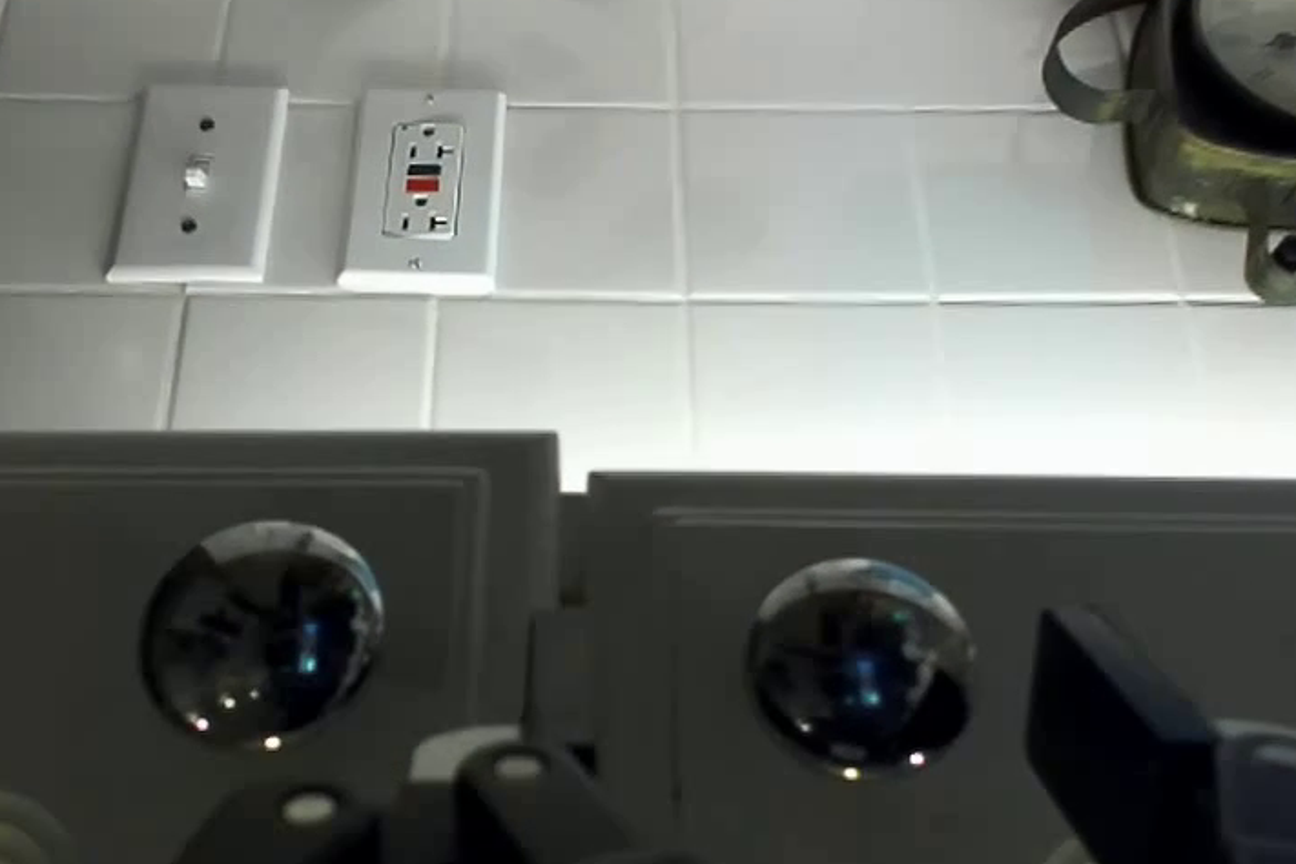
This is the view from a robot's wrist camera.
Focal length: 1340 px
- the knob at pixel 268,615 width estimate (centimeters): 3.0
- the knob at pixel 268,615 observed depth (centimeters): 17.2
